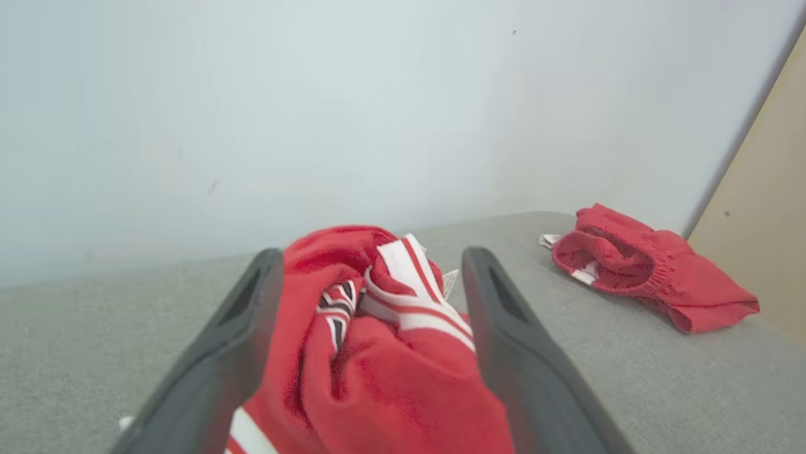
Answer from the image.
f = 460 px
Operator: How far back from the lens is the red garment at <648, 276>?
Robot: 16 inches.
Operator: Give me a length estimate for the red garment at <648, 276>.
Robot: 7 inches.
